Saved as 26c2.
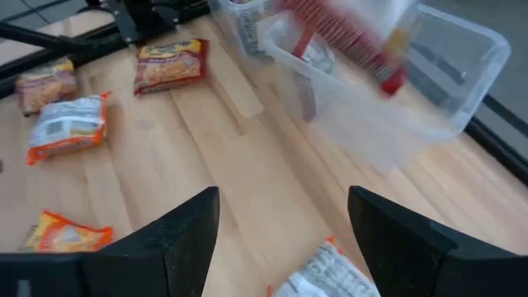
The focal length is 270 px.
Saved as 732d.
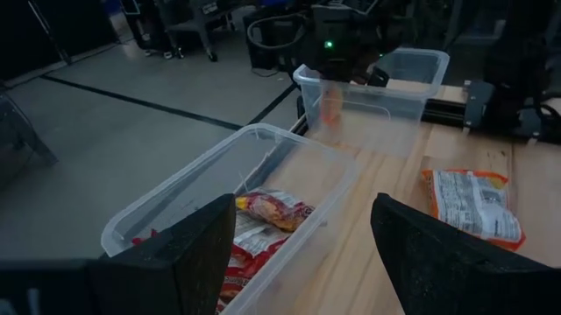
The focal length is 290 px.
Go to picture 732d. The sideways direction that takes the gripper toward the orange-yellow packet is right.
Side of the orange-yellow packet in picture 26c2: left.
